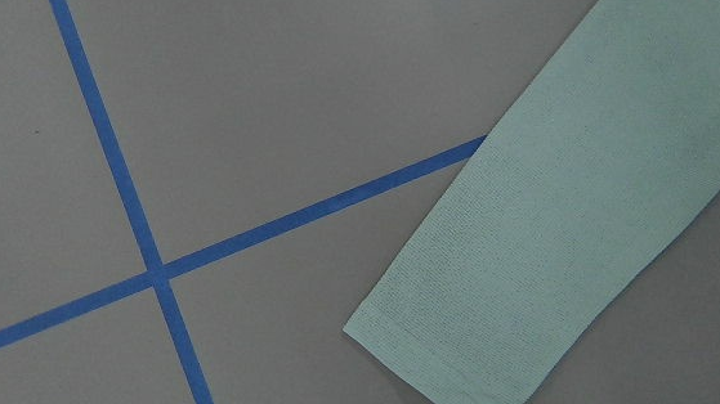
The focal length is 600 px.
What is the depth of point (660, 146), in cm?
41.2
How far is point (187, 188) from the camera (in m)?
0.382
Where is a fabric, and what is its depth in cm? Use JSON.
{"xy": [645, 111], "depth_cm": 41.5}
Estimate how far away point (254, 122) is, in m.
0.392
